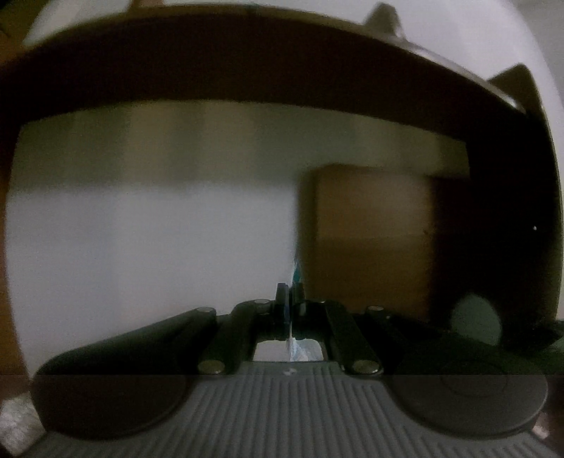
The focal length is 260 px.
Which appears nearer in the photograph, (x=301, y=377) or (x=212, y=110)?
(x=301, y=377)

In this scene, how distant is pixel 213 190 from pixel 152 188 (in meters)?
0.066

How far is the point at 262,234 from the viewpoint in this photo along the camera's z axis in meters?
0.273

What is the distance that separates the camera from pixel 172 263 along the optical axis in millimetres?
248

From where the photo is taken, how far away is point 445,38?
29.2cm

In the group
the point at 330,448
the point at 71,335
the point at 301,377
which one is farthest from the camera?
the point at 71,335

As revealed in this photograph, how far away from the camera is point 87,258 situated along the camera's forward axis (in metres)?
0.219

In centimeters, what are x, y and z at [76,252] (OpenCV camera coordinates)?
(-22.6, 1.8, 21.4)

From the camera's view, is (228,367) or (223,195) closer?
(228,367)

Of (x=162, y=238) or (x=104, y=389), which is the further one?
(x=162, y=238)

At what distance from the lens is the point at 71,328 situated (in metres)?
0.208

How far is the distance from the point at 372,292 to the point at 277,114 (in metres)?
0.230

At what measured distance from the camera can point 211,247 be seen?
260 mm

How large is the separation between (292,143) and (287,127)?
20mm

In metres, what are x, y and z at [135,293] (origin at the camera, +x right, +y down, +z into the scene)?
(-0.156, 0.059, 0.234)

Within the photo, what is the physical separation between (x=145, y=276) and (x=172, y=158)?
0.126 meters

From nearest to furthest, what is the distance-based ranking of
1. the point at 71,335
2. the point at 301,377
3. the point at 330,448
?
the point at 330,448, the point at 301,377, the point at 71,335

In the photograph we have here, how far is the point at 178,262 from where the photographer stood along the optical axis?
25.0cm

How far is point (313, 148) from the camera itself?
0.918ft

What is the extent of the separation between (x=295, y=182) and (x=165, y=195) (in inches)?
5.46

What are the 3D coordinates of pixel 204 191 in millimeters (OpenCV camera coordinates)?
(-86, -46, 260)

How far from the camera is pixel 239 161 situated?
26.9 centimetres

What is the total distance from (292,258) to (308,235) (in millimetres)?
30
